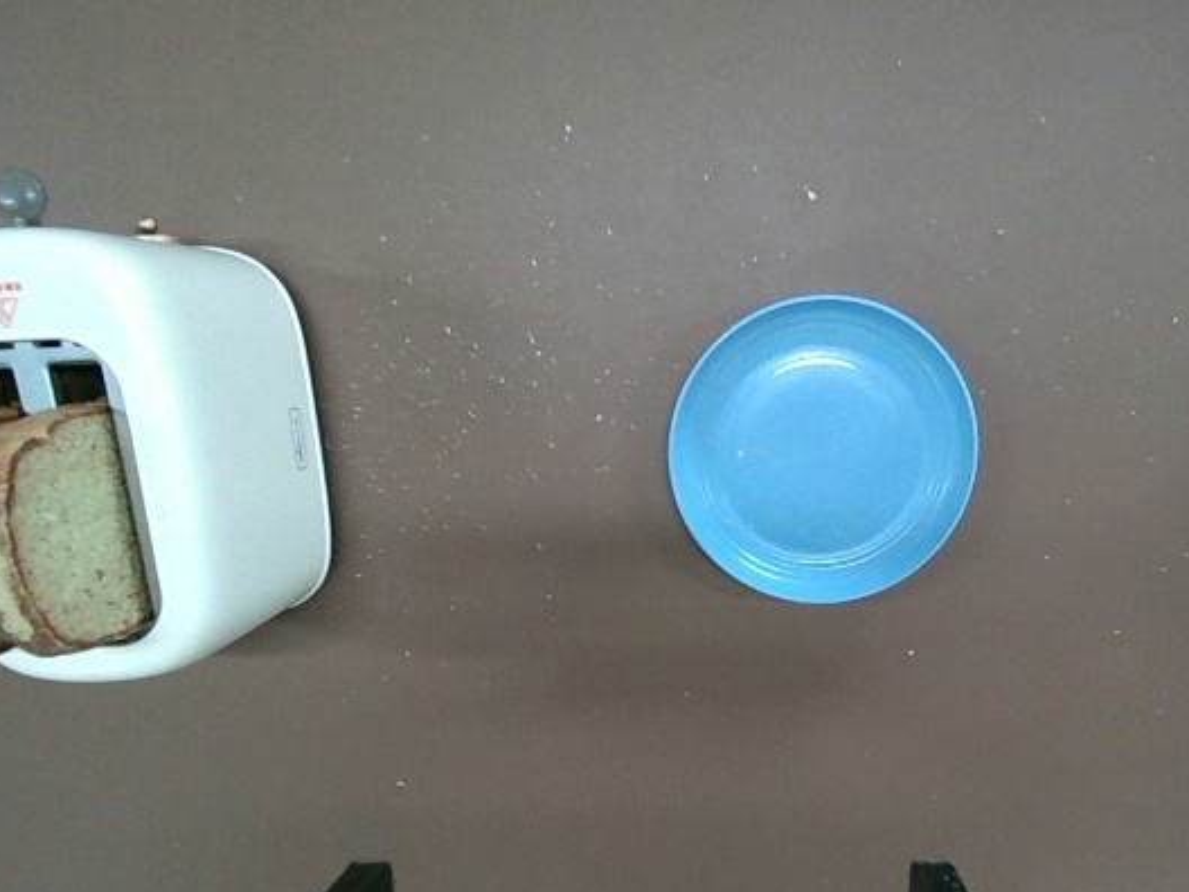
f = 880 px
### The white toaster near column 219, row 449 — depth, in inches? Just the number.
17.6

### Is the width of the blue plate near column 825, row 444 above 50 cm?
nope

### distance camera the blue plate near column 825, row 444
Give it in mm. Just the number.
575

